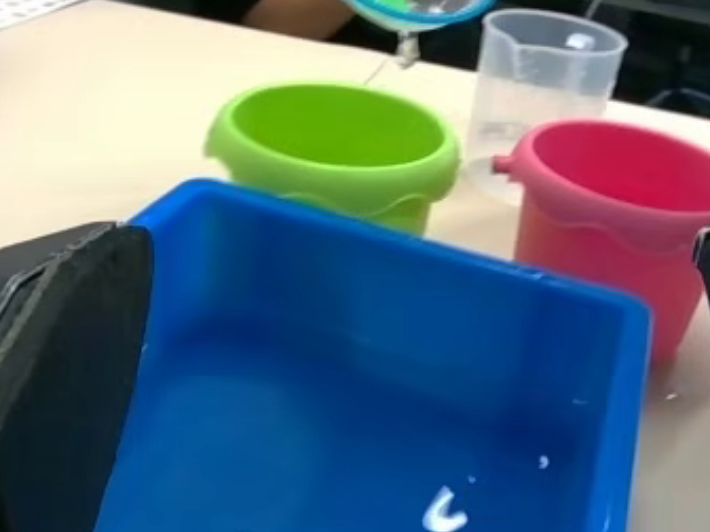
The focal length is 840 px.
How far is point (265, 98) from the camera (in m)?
0.423
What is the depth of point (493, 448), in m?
0.340
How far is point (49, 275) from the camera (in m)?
0.075
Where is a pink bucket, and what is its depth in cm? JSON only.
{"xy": [618, 205], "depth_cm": 35.8}
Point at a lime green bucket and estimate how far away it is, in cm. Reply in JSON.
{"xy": [330, 144], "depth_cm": 46.5}
